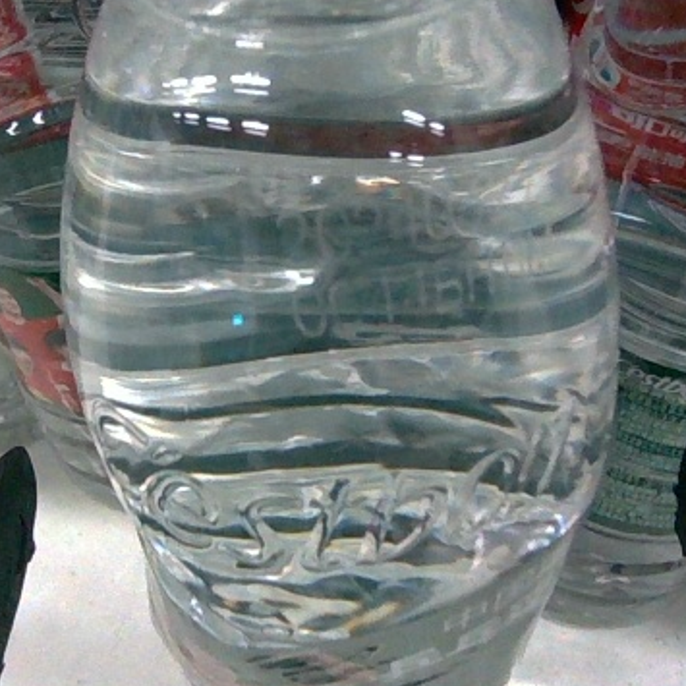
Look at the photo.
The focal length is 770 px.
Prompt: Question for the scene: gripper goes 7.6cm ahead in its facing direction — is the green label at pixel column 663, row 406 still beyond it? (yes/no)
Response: no

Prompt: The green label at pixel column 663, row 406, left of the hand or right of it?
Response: right

